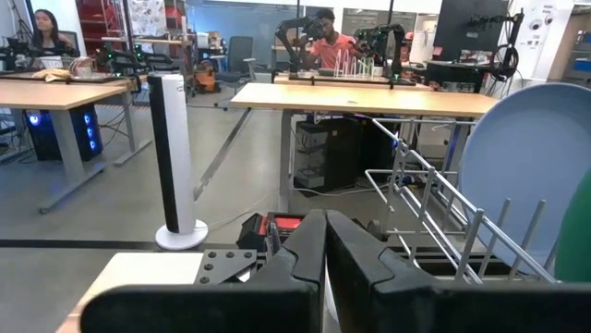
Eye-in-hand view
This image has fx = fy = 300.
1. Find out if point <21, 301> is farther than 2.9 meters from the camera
no
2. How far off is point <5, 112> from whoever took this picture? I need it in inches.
104.9
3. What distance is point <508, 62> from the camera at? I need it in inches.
93.0
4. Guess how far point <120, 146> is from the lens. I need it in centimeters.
298.6
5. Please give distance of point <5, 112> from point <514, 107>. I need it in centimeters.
373.3
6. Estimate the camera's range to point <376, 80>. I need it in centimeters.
243.1
